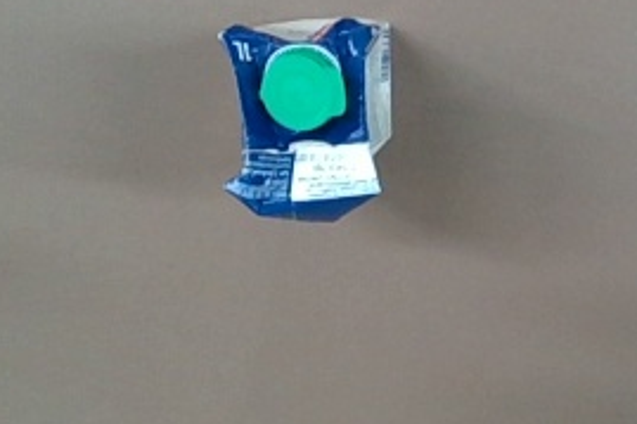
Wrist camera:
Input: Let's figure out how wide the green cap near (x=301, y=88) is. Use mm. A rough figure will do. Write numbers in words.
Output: Thirty-three millimetres.
